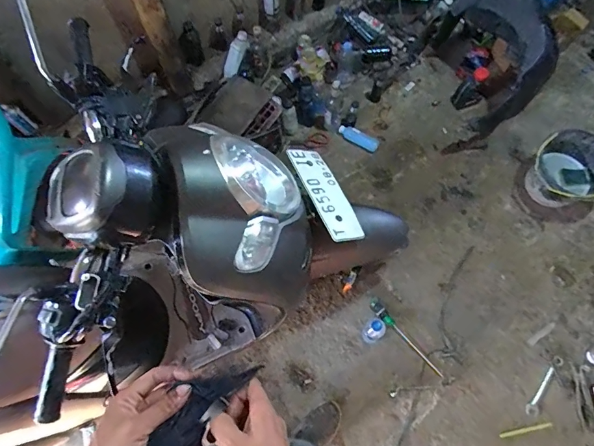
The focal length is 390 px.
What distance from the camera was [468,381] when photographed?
1370mm

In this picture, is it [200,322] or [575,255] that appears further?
[575,255]

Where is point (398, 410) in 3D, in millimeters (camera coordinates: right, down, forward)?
(351, 652, 1355)

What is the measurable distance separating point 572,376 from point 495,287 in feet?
1.236

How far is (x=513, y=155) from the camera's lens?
5.413 feet

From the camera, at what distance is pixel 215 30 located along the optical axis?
1.641 meters

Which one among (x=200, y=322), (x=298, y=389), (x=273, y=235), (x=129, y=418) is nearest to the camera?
(x=129, y=418)

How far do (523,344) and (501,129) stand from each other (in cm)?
88.1

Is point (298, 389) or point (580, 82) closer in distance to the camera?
point (298, 389)

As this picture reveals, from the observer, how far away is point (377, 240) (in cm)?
100.4

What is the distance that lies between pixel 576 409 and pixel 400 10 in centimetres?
175.6

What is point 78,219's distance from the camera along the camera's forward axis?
55.5cm

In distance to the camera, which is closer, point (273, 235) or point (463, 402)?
point (273, 235)

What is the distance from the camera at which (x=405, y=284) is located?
1.499 m

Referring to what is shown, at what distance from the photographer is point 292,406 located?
4.527 ft

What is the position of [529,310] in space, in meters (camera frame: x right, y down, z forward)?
(0.856, 0.321, 1.432)

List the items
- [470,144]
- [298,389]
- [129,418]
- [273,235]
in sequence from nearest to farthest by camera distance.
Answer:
[129,418], [273,235], [298,389], [470,144]

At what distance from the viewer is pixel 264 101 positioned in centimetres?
142.1

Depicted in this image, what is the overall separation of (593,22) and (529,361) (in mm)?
1536

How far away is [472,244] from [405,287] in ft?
1.024

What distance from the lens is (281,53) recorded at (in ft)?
5.975

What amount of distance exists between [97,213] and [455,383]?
1.304 meters

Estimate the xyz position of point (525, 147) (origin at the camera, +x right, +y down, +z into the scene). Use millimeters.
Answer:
(976, -323, 1664)
